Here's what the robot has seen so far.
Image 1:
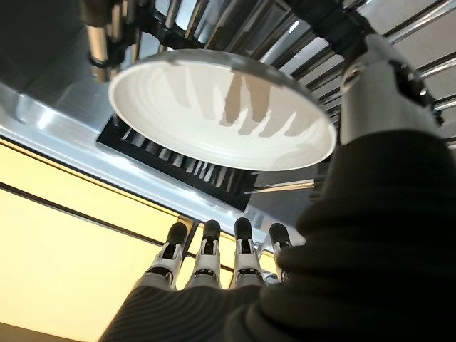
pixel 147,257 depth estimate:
38 centimetres.
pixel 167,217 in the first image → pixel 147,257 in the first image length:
7 centimetres.
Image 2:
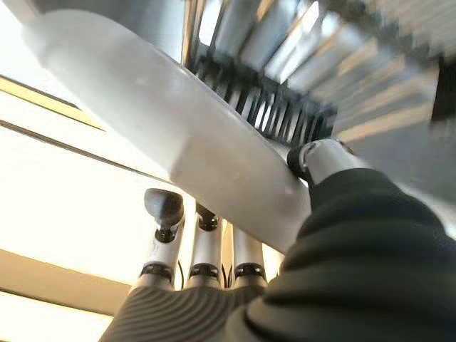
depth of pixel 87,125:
34 centimetres.
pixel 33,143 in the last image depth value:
33 centimetres.
